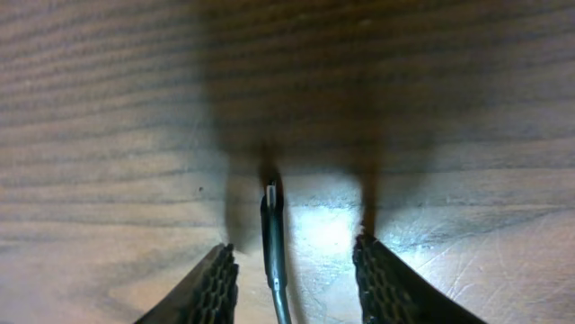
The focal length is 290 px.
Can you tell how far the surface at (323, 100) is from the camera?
73 millimetres
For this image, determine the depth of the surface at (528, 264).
91 millimetres
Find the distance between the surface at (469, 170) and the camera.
77 millimetres
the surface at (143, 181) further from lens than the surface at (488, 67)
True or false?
True
